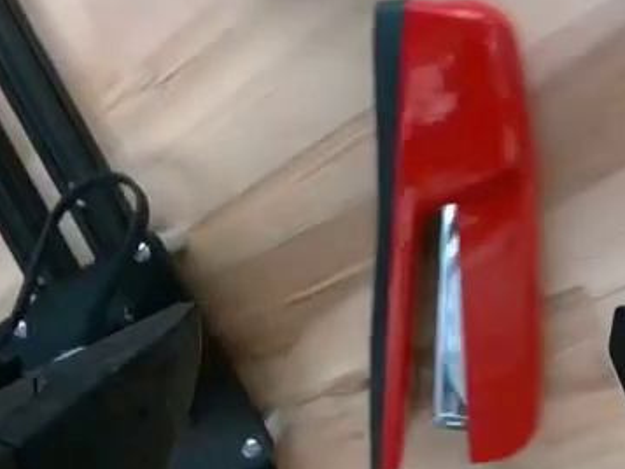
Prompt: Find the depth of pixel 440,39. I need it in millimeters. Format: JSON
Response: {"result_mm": 170}

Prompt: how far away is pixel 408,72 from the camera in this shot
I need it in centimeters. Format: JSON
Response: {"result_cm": 17.5}

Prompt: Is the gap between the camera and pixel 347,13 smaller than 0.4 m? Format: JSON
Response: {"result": true}

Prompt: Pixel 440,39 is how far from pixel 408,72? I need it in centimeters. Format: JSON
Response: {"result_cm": 1.4}

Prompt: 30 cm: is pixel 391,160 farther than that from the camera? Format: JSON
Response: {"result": false}

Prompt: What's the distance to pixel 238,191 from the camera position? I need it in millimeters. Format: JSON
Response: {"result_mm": 268}

